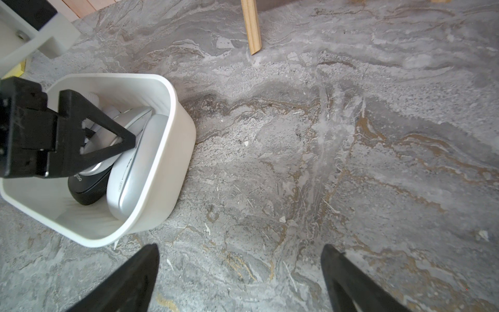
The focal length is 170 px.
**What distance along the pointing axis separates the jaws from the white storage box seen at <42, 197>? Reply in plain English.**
Measured along the approach axis, the fingertips are short of the white storage box seen at <42, 197> by 10.0 centimeters.

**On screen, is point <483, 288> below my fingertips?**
Yes.

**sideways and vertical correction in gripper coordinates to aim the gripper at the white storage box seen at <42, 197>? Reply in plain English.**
The alignment correction needed for the white storage box seen at <42, 197> in gripper coordinates is 23.8 centimeters left and 5.0 centimeters down.

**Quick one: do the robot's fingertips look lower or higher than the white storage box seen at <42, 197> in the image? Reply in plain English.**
In the image, the robot's fingertips appear lower than the white storage box seen at <42, 197>.

